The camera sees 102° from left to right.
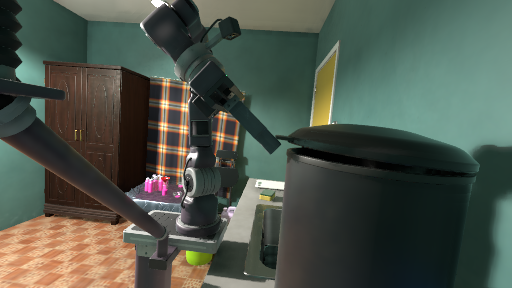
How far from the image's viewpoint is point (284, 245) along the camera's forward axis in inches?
12.51

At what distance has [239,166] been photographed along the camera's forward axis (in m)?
2.89

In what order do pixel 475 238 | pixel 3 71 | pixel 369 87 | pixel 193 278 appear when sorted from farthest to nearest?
pixel 193 278, pixel 369 87, pixel 475 238, pixel 3 71

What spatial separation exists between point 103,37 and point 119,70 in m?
1.09

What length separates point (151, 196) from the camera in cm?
224.1

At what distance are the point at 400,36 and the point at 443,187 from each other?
0.90 metres

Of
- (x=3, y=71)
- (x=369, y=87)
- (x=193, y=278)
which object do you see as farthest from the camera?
(x=193, y=278)

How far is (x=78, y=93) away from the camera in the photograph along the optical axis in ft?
7.71

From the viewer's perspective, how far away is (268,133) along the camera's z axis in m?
0.33

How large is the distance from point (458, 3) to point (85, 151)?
10.321 feet

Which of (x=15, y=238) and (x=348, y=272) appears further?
(x=15, y=238)

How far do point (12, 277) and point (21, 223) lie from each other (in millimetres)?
1068

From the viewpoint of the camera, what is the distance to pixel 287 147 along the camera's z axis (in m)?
2.82

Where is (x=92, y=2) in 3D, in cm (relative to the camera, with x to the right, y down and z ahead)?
(-188.6, -163.2, 241.1)

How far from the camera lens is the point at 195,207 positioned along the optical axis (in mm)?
564

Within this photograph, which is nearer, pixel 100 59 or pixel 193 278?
pixel 193 278

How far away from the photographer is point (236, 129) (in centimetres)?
277.4

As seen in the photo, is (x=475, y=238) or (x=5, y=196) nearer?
(x=475, y=238)

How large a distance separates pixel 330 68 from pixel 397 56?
1138mm

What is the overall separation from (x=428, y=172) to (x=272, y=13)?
2.47 m

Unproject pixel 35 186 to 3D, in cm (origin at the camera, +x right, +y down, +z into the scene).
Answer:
(-256.5, 49.4, 243.1)

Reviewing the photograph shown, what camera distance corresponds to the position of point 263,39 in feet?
8.98

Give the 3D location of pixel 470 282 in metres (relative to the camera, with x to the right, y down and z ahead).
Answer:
(0.499, 0.322, 0.486)
